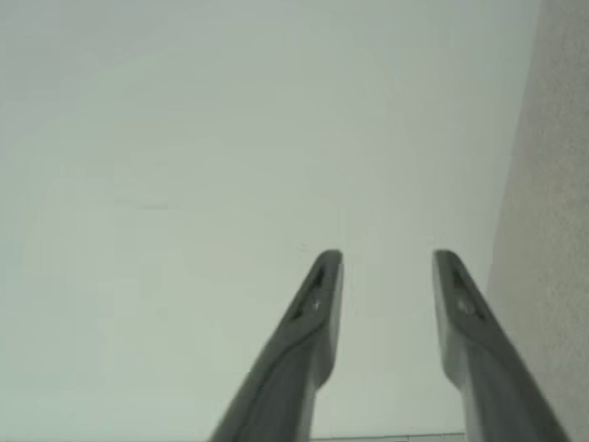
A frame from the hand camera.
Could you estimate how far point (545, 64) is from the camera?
10.7in

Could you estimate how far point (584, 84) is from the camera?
8.4in

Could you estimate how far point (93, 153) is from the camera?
27.2in

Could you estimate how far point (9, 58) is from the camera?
24.7in

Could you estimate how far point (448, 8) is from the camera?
19.2in

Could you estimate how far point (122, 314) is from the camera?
35.0in

